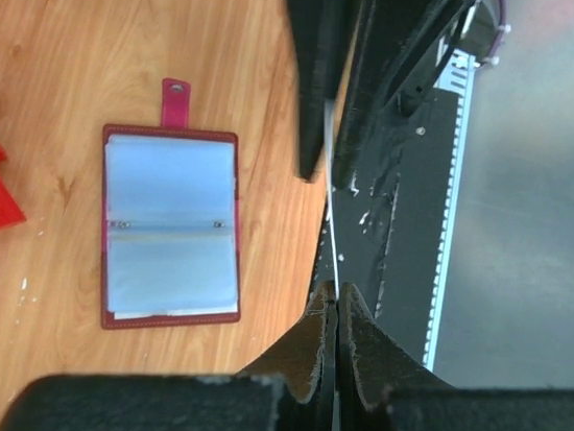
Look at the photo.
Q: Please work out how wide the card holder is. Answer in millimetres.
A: Looks like 100 millimetres.
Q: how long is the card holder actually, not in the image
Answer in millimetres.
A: It's 157 millimetres long.
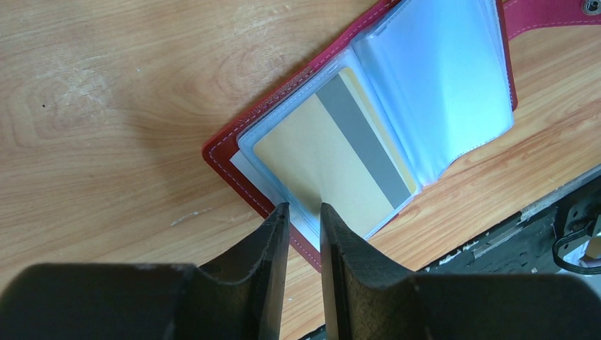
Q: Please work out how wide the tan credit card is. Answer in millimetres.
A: Looks like 53 millimetres.
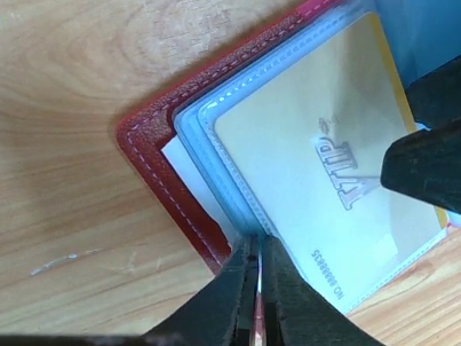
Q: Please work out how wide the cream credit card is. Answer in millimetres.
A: Looks like 53 millimetres.
